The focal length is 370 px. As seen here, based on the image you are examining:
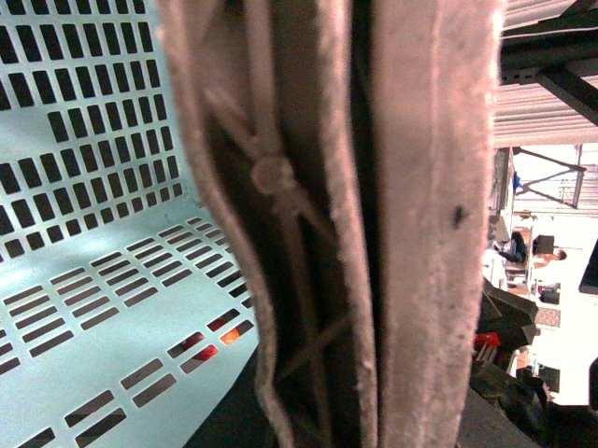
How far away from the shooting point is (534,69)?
636mm

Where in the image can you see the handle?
(411, 225)

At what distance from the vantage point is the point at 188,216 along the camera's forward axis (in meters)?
0.271

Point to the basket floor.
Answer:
(85, 309)

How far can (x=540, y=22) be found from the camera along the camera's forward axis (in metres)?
0.640

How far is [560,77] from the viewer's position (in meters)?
0.613
